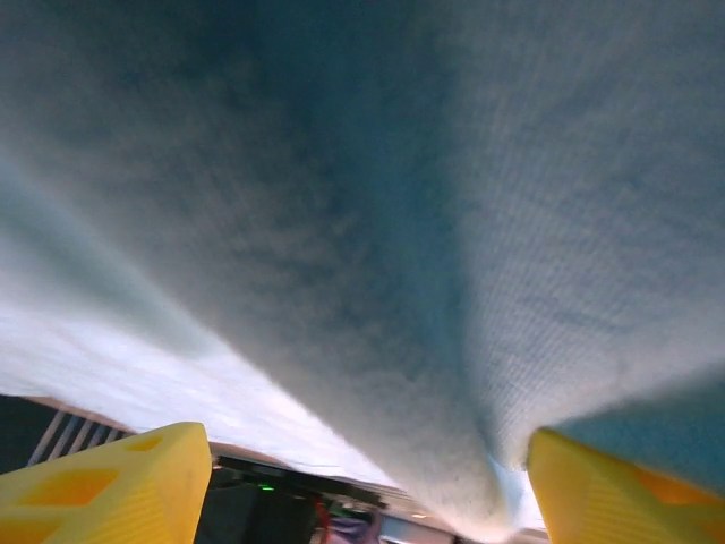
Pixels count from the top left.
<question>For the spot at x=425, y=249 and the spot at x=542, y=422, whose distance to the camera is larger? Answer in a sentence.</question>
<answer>Out of the spot at x=425, y=249 and the spot at x=542, y=422, the one further from the camera is the spot at x=542, y=422.</answer>
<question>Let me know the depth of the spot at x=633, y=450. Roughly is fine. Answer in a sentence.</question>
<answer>The spot at x=633, y=450 has a depth from the camera of 7 cm.</answer>
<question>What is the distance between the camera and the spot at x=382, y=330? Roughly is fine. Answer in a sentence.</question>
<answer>Looking through the camera, the spot at x=382, y=330 is about 8 cm away.</answer>
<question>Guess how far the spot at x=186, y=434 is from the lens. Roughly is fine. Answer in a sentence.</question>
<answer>The distance from the camera to the spot at x=186, y=434 comes out to 8 cm.</answer>
